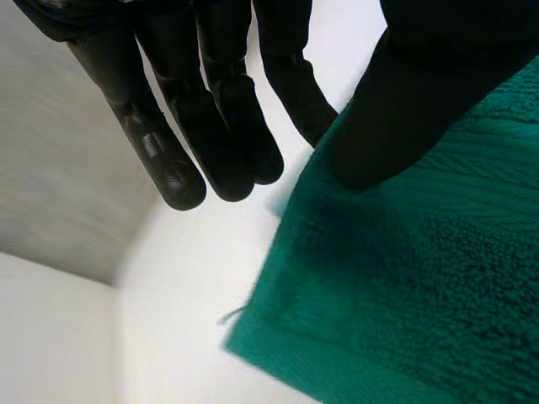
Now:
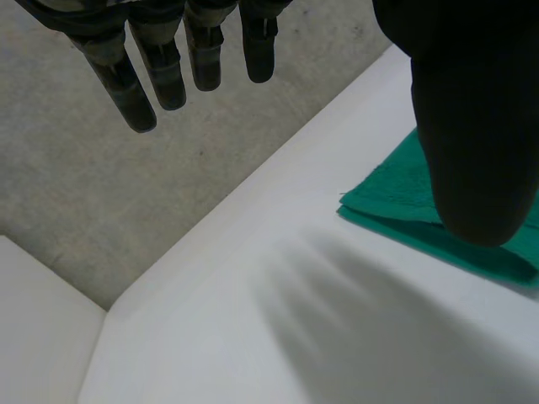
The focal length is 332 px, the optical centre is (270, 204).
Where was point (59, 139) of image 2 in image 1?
out of view
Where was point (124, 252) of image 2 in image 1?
[113, 224]
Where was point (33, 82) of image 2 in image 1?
out of view
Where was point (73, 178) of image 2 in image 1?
[26, 158]
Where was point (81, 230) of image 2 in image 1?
[58, 213]
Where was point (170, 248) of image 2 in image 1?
[162, 207]
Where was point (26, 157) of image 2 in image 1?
out of view
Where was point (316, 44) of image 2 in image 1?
out of view
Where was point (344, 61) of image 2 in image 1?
out of view
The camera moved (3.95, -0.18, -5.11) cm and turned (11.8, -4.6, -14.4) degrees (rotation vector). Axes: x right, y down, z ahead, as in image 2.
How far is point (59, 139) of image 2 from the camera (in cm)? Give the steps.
Match in image 1: out of view, so can't triangulate
Depth by eye ≈ 58.7 cm
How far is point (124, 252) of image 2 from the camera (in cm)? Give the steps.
Match in image 1: (113, 224)
Lens distortion: small
Corrected for the turn = (113, 224) rotated by (-11.8, 4.6, 14.4) degrees = (133, 255)
Parallax in x = 133 − 124 = 9 px, too small to triangulate
Depth by eye ≈ 66.3 cm
